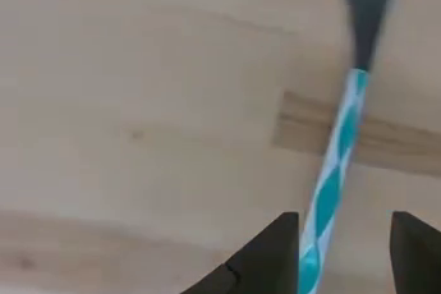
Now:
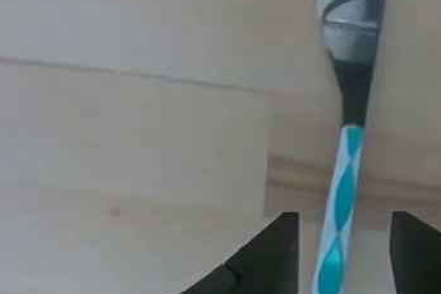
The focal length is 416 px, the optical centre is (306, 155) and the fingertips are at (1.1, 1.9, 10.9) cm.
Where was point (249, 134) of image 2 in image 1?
[269, 70]
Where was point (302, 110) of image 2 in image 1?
[318, 52]
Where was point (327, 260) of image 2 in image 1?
[328, 185]
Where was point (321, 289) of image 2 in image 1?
[318, 209]
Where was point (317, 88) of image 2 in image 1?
[333, 33]
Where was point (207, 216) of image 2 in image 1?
[221, 143]
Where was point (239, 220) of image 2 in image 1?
[249, 150]
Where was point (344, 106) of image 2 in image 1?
[355, 52]
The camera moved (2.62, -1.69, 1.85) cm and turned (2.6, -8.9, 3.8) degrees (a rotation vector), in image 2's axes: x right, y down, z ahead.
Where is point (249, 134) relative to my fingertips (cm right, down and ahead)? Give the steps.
Match in image 1: (269, 70)
Lens distortion: small
With the camera's turn undone = (269, 70) rotated by (-2.6, 8.9, -3.8) degrees = (329, 90)
Disparity in x = 329 - 249 = 80 px
Pixels from centre = 329 - 306 = 23 px
Depth = (focal length * move right - pixels from centre * move ahead) / disparity = (416 * 2.62 - 23 * 1.85) / 80 = (1089.92 - 42.55) / 80 = 1047.37 / 80 = 13.1 cm
Right of the camera = (x - centre x) * depth / focal length = (249 - 306) * 13.1 / 416 = -1.8 cm
Down from the camera = (y - centre y) * depth / focal length = (134 - 155) * 13.1 / 416 = -0.7 cm
Offset = (right, down, depth) - fingertips = (-1.8, -0.7, 13.1) - (1.1, 1.9, 10.9) = (-2.9, -2.6, 2.2) cm
Between the fingers? no
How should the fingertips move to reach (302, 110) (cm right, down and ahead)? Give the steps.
Match in image 1: (318, 52)
Lens distortion: small
With the camera's turn undone = (318, 52) rotated by (-2.6, 8.9, -3.8) degrees = (377, 68)
Disparity in x = 377 - 302 = 75 px
Pixels from centre = 377 - 306 = 71 px
Depth = (focal length * move right - pixels from centre * move ahead) / disparity = (416 * 2.62 - 71 * 1.85) / 75 = (1089.92 - 131.35) / 75 = 958.57 / 75 = 12.8 cm
Right of the camera = (x - centre x) * depth / focal length = (302 - 306) * 12.8 / 416 = -0.1 cm
Down from the camera = (y - centre y) * depth / focal length = (110 - 155) * 12.8 / 416 = -1.4 cm
Offset = (right, down, depth) - fingertips = (-0.1, -1.4, 12.8) - (1.1, 1.9, 10.9) = (-1.2, -3.3, 1.9) cm
Between the fingers? no
